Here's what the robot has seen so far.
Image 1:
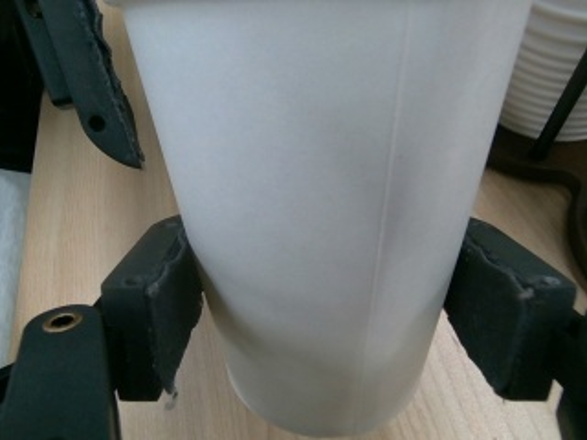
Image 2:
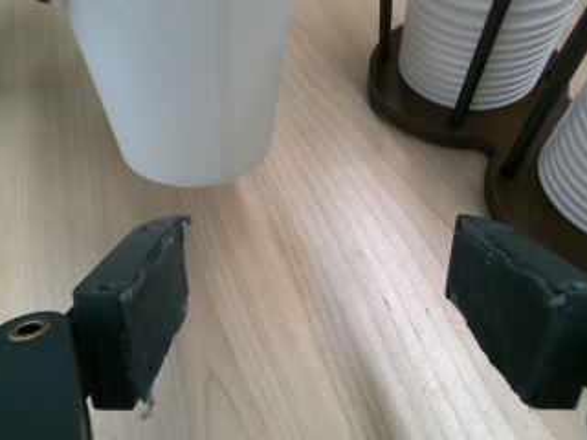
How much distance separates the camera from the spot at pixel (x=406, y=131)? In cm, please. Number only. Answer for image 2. 22.0
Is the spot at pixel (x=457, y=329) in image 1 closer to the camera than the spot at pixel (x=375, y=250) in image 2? yes
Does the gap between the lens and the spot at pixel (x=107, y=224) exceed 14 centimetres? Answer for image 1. yes
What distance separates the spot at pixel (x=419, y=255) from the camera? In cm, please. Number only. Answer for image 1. 6.5
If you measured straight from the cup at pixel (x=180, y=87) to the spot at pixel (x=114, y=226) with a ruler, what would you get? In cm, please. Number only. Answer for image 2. 12.6
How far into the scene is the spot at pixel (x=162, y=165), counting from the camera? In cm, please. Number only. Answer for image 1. 25.3
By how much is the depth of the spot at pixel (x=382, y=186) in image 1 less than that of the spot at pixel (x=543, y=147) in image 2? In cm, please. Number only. 13.1
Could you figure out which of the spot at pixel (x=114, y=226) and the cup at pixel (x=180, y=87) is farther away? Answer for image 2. spot at pixel (x=114, y=226)
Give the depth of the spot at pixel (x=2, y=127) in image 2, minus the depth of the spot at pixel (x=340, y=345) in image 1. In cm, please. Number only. 18.4
